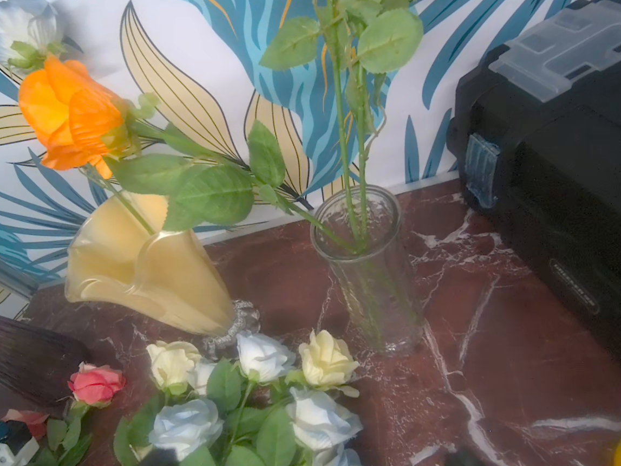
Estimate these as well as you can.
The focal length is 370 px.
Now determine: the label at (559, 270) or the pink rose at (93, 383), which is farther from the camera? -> The pink rose.
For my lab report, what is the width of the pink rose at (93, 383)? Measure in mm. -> 62 millimeters.
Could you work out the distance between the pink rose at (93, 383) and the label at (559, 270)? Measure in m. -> 0.611 meters.
